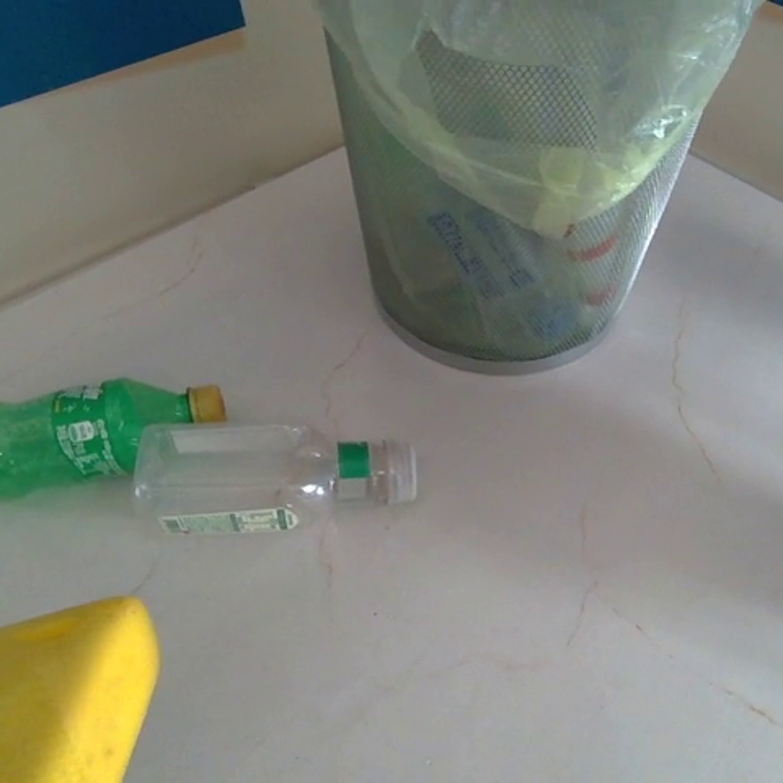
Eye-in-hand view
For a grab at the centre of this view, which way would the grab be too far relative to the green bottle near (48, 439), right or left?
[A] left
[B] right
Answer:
B
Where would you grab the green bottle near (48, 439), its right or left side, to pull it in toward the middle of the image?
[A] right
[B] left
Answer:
A
